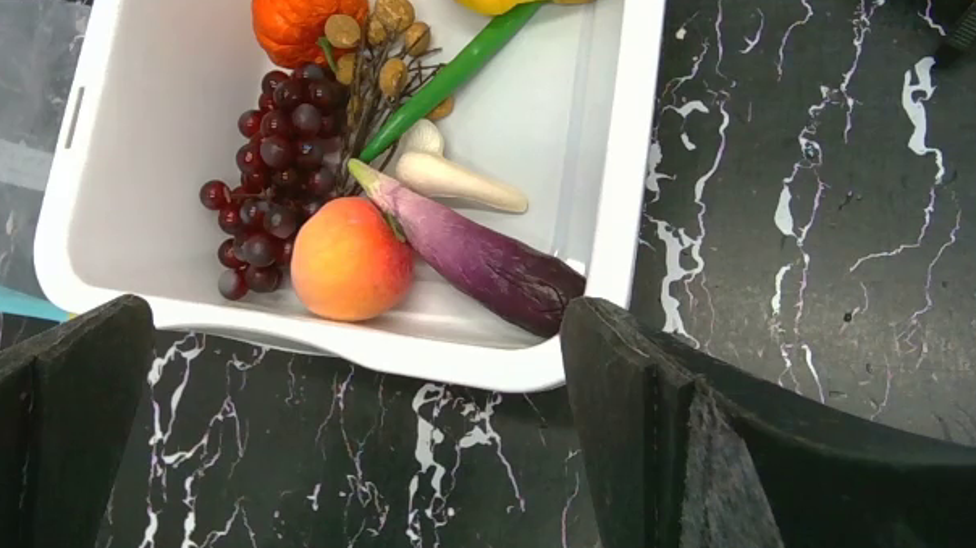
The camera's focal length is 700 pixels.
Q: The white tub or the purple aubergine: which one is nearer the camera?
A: The purple aubergine
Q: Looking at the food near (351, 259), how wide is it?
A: 0.067 m
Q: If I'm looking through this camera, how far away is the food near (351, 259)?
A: 0.387 m
